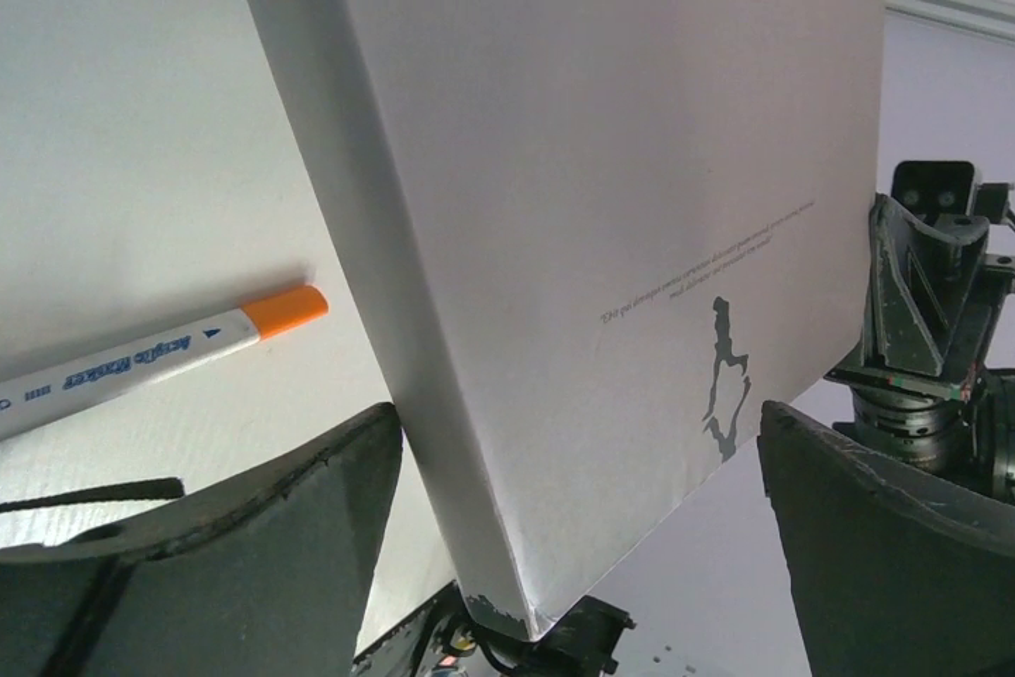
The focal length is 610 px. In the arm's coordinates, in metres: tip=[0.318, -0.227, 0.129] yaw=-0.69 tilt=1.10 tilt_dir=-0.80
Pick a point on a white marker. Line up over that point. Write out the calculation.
White marker: at (31, 401)
Going straight down, the gripper lands at: (579, 412)
Offset right in the image ~ -0.060 m
Offset up in the image ~ 0.007 m
Image right, in the arm's axes = (cos(yaw), sin(yaw)) = (cos(-0.69), sin(-0.69)) = (0.771, -0.637)
Image up, in the arm's axes = (-sin(yaw), cos(yaw)) = (0.637, 0.771)
Move = offset right * image right + offset up * image up = -0.060 * (0.771, -0.637) + 0.007 * (0.637, 0.771) = (-0.042, 0.044) m
New position = tip + move = (0.318, -0.227) + (-0.042, 0.044) = (0.276, -0.183) m
Distance to move = sqrt((-0.042)**2 + 0.044**2) = 0.061 m
Lined up to begin with (within 0.02 m)? 0.061 >= 0.02, so no
